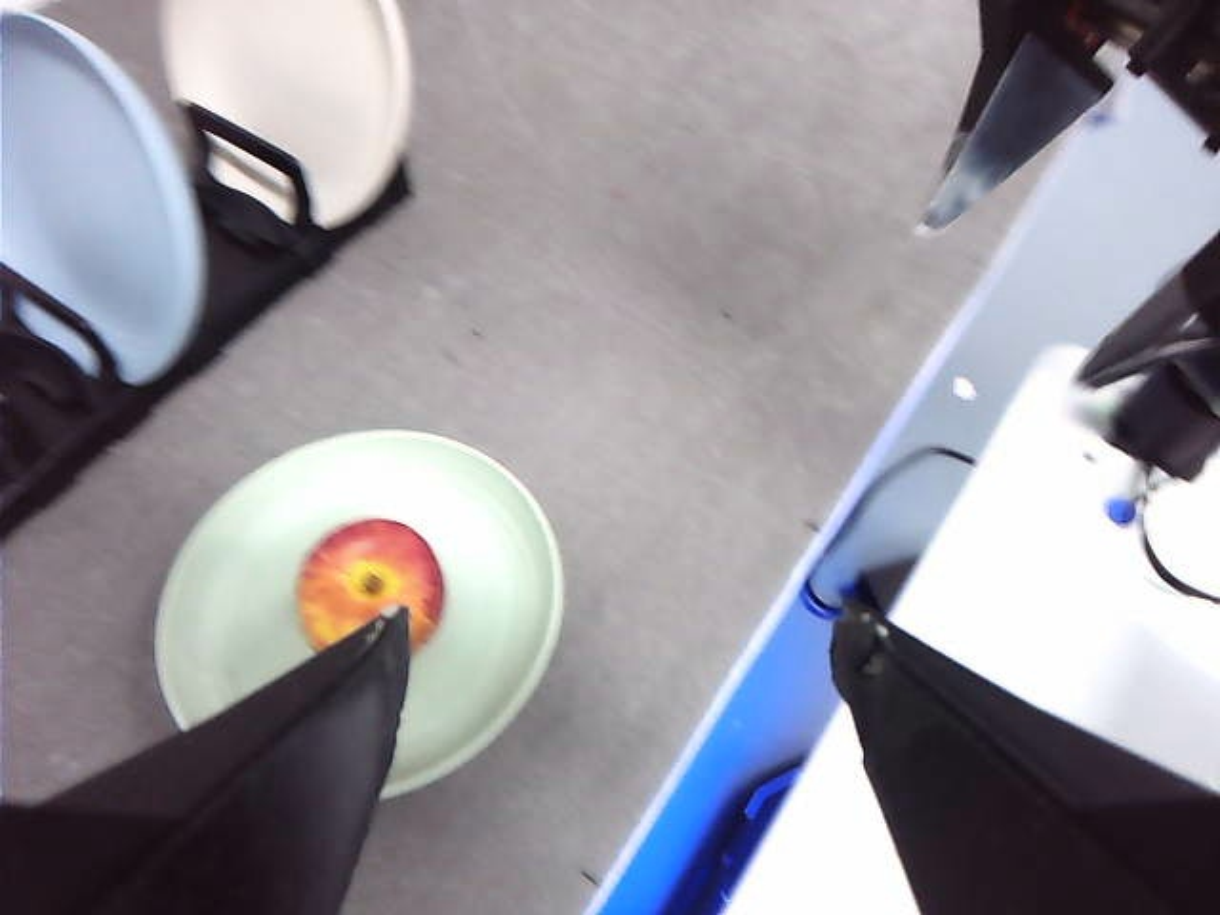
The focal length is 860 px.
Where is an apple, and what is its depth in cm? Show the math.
Position in the image: (370, 567)
Edge pixels: (298, 583), (443, 586)
Span in pixels = √((443 − 298)² + (586 − 583)²) = 145 px
Actual span ≈ 7.1 cm
Distance = focal length × actual span ÷ span in pixels = 860 × 7.1 ÷ 145 = 42.1 cm
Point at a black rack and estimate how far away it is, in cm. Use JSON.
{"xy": [65, 410], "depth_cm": 51.6}
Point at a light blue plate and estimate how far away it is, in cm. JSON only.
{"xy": [100, 218], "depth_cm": 49.1}
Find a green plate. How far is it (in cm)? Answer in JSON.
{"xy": [231, 633], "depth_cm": 45.8}
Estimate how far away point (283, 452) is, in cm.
51.9
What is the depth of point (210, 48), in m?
0.577
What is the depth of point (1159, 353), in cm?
34.5
